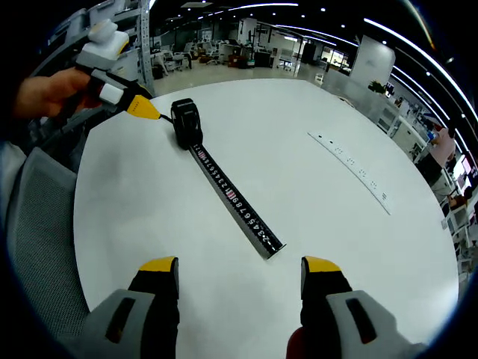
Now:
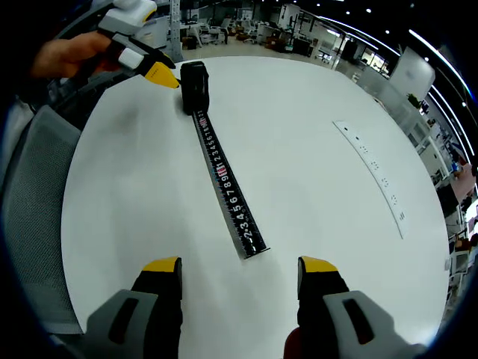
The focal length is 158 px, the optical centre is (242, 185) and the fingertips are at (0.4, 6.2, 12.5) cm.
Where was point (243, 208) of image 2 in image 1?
[257, 220]
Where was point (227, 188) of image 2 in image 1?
[240, 208]
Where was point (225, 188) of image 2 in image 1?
[238, 207]
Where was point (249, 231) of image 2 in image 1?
[266, 236]
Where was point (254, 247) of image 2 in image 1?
[273, 247]
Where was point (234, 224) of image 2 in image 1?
[253, 234]
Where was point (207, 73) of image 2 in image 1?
[197, 110]
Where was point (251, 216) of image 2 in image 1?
[264, 224]
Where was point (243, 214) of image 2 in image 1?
[257, 224]
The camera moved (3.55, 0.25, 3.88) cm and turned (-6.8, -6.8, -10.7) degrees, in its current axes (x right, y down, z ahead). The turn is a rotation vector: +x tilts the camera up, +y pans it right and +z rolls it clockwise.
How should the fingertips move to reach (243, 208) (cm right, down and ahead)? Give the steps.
Same point in image 1: (257, 220)
Lens distortion: small
Corrected for the turn = (257, 220) rotated by (6.8, 6.8, 10.7) degrees = (271, 205)
Parallax in x = 271 - 243 = 28 px
Pixels from centre = 271 - 242 = 29 px
Depth = (focal length * move right - pixels from centre * move ahead) / parallax = (158 * 3.55 - 29 * 3.88) / 28 = (560.9 - 112.52) / 28 = 448.38 / 28 = 16.0 cm
Right of the camera = (x - centre x) * depth / focal length = (243 - 242) * 16.0 / 158 = 0.1 cm
Down from the camera = (y - centre y) * depth / focal length = (208 - 185) * 16.0 / 158 = 2.3 cm
Offset = (right, down, depth) - fingertips = (0.1, 2.3, 16.0) - (0.4, 6.2, 12.5) = (-0.3, -3.9, 3.5) cm
Between the fingers? no
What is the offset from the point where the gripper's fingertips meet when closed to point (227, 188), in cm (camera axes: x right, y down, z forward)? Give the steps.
Same point in image 1: (240, 208)
Lens distortion: small
Corrected for the turn = (240, 208) rotated by (6.8, 6.8, 10.7) degrees = (256, 190)
Parallax in x = 256 - 227 = 29 px
Pixels from centre = 256 - 242 = 14 px
Depth = (focal length * move right - pixels from centre * move ahead) / parallax = (158 * 3.55 - 14 * 3.88) / 29 = (560.9 - 54.32) / 29 = 506.58 / 29 = 17.5 cm
Right of the camera = (x - centre x) * depth / focal length = (227 - 242) * 17.5 / 158 = -1.7 cm
Down from the camera = (y - centre y) * depth / focal length = (188 - 185) * 17.5 / 158 = 0.3 cm
Offset = (right, down, depth) - fingertips = (-1.7, 0.3, 17.5) - (0.4, 6.2, 12.5) = (-2.1, -5.9, 5.0) cm
Between the fingers? no
